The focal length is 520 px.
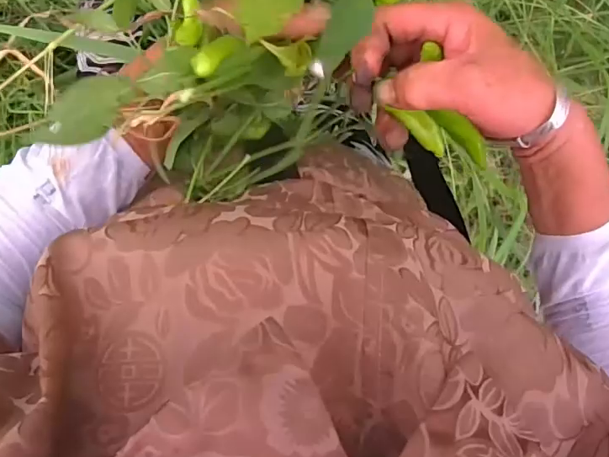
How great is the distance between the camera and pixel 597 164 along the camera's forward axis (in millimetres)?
255

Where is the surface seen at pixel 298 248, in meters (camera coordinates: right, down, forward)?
(-0.002, 0.007, 0.182)

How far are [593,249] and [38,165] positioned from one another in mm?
330

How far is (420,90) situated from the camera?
0.246 m

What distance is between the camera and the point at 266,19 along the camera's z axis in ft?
0.766

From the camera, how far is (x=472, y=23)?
0.798 ft

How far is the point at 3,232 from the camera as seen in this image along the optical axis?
26.4 cm

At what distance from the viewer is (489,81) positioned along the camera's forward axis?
0.237m

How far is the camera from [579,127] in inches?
9.74

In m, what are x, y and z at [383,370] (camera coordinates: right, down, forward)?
(0.027, 0.048, 0.170)

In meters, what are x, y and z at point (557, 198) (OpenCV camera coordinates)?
(0.148, -0.014, 0.275)

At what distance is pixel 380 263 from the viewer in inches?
7.09

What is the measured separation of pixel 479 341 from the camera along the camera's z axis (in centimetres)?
17.8
